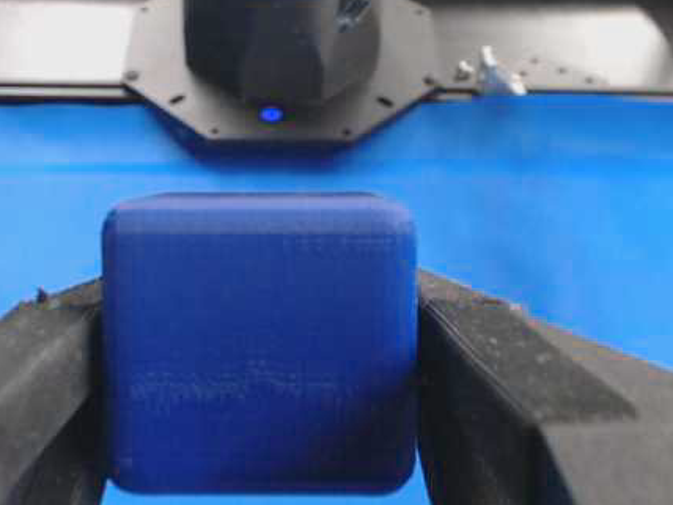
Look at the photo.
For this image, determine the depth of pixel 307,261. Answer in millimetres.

134 mm

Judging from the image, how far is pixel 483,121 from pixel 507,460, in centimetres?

52.6 cm

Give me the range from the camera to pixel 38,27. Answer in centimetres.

69.9 cm

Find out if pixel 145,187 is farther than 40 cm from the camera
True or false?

true

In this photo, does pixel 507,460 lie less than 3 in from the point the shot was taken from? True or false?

false

